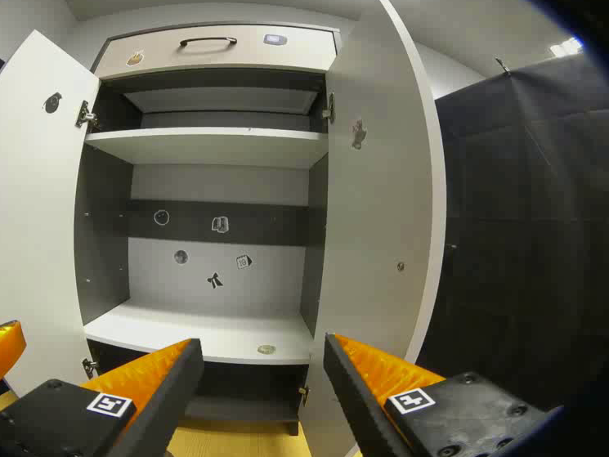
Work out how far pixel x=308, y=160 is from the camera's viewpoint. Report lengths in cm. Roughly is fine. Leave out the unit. 60
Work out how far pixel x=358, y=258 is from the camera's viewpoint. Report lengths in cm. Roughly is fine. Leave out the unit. 31
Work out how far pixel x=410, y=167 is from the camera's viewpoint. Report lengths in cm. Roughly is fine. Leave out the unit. 21
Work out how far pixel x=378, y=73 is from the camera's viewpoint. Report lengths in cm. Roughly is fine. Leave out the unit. 24
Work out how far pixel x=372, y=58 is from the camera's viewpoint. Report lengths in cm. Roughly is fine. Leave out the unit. 24
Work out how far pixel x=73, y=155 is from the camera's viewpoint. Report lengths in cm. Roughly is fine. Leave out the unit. 31
